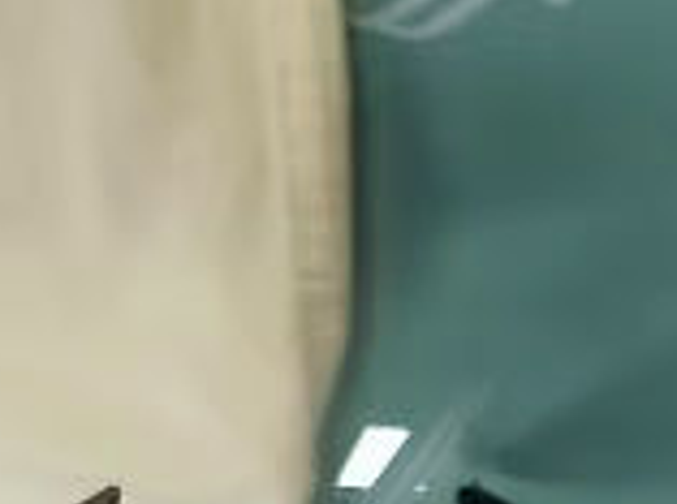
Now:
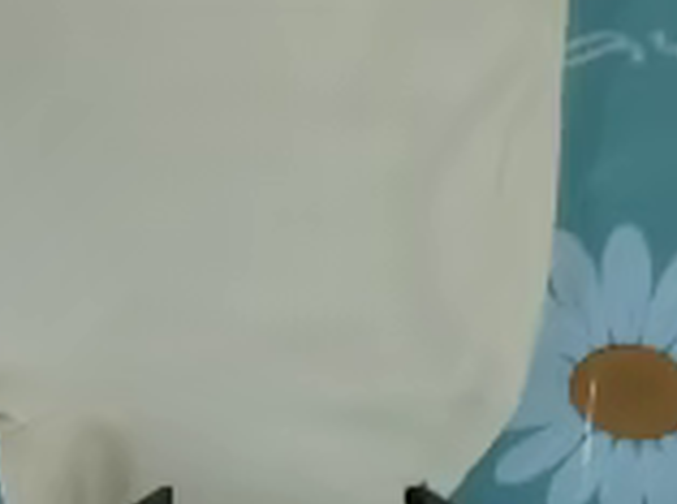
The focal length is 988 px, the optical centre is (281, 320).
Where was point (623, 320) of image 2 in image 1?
out of view
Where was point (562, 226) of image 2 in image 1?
out of view
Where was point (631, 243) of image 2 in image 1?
out of view
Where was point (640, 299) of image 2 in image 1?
out of view
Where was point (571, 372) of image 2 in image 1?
out of view
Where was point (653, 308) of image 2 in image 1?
out of view
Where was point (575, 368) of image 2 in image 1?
out of view
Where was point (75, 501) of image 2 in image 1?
out of view
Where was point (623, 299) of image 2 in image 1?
out of view
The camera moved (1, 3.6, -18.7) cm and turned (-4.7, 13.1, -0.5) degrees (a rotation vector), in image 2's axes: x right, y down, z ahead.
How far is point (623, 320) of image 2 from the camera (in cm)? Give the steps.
In image 1: out of view, so can't triangulate
Depth ≈ 32.0 cm
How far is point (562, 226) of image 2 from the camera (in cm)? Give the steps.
In image 1: out of view, so can't triangulate
Depth ≈ 31.4 cm
